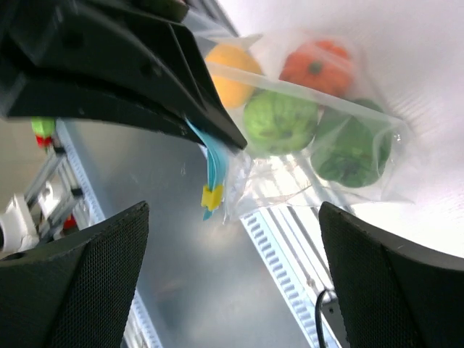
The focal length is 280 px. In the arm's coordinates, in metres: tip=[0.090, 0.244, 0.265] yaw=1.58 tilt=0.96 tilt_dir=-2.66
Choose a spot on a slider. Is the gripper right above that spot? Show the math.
Slider: at (212, 196)
Spot straight below the gripper: (339, 176)
Offset right in the image ≈ -0.024 m
Offset up in the image ≈ 0.003 m
Image right, in the arm's axes = (cos(yaw), sin(yaw)) = (cos(1.58), sin(1.58)) = (-0.009, 1.000)
Image up, in the arm's axes = (-sin(yaw), cos(yaw)) = (-1.000, -0.009)
Move = offset right · image right + offset up · image up = -0.024 · (-0.009, 1.000) + 0.003 · (-1.000, -0.009) = (-0.003, -0.024) m
New position = tip + move = (0.090, 0.244) + (-0.003, -0.024) = (0.087, 0.220) m
Length of the move = √((-0.003)² + (-0.024)²) = 0.024 m
Lined up (within 0.02 m)? 0.024 ≥ 0.02, so no
